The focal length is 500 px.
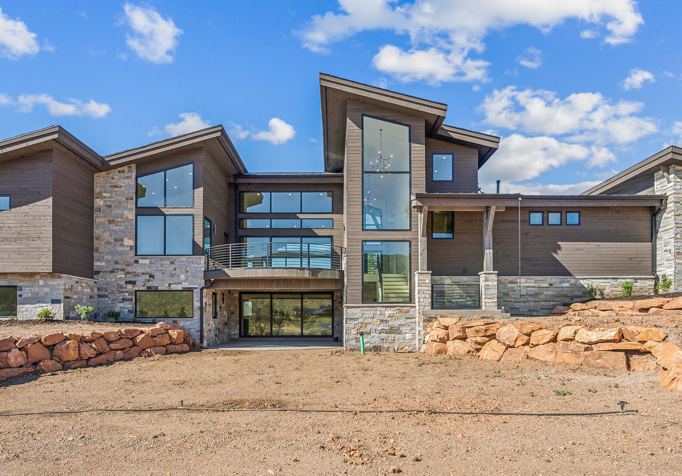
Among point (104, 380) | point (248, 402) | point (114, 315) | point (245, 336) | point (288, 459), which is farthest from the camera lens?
point (245, 336)

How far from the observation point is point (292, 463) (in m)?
6.14

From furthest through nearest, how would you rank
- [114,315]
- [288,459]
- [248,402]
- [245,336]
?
[245,336] > [114,315] > [248,402] > [288,459]

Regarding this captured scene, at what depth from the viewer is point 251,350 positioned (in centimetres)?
1660

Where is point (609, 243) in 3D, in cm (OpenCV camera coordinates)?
(949, 18, 1783)

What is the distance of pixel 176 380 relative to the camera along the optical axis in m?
11.0

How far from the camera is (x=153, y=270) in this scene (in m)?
17.6

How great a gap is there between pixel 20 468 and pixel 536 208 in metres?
16.5

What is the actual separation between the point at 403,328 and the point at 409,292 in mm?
1185

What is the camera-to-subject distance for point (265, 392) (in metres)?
9.90

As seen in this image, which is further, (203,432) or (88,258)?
(88,258)

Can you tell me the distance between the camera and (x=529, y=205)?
1765cm

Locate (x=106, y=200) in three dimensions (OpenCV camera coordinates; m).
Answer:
(-8.43, -1.34, 17.80)

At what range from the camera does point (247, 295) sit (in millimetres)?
21373

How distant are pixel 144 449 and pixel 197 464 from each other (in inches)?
39.6

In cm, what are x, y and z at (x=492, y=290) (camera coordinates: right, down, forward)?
(471, 161, 1560)

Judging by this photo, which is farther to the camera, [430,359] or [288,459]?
[430,359]

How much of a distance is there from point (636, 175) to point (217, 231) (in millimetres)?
15725

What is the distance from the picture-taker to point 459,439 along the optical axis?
697cm

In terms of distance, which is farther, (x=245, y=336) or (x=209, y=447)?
(x=245, y=336)

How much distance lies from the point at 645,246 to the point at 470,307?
6898mm

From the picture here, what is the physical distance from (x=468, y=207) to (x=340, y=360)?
6.49 metres

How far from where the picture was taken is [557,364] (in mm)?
11246
